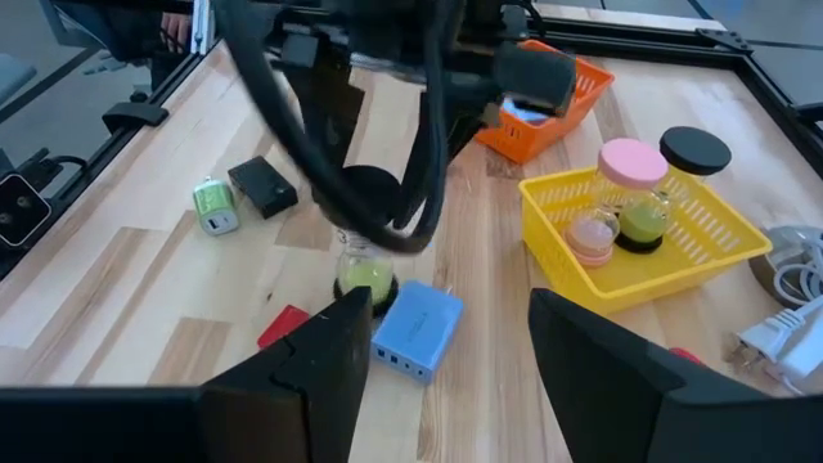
need width of the pink lid at (633, 162)
Answer: 0.044 metres
How far does the camera sit from the yellow basket?
Answer: 0.324 metres
How far does the black lid at (696, 149) lie from the point of view of this shot?
Answer: 0.293 metres
